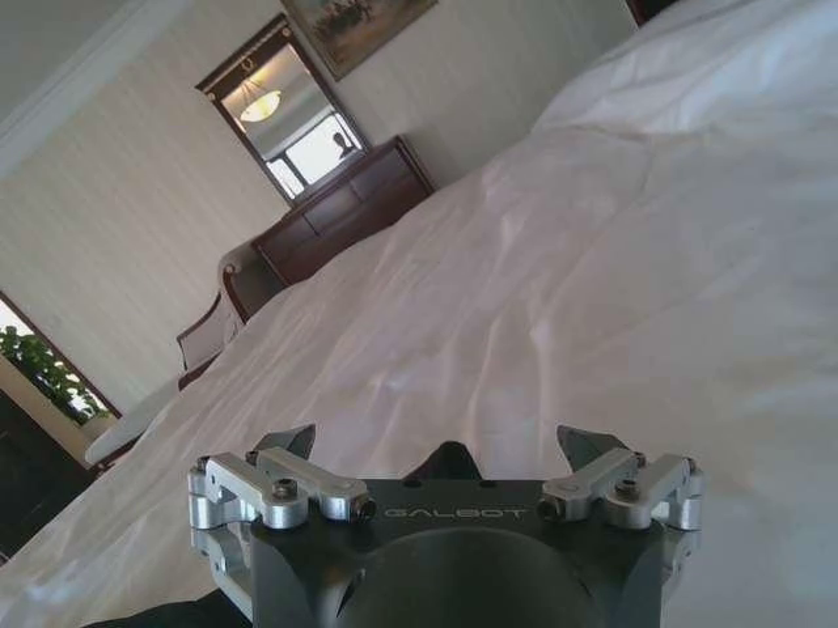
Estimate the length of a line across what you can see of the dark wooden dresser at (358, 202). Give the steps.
Physical size: about 115.0 cm
Edges: (269, 264), (418, 162)
Apparent size = sqrt((418 - 269)^2 + (264 - 162)^2) = 181 px
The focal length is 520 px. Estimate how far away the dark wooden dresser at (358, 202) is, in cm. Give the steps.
Distance = focal length * physical size / apparent size = 520 * 115.0 / 181 = 330.4 cm
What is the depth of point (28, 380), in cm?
464.2
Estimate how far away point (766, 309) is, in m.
0.273
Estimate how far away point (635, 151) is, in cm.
70.8
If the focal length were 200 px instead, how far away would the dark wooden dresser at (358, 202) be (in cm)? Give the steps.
Distance = focal length * physical size / apparent size = 200 * 115.0 / 181 = 127.1 cm
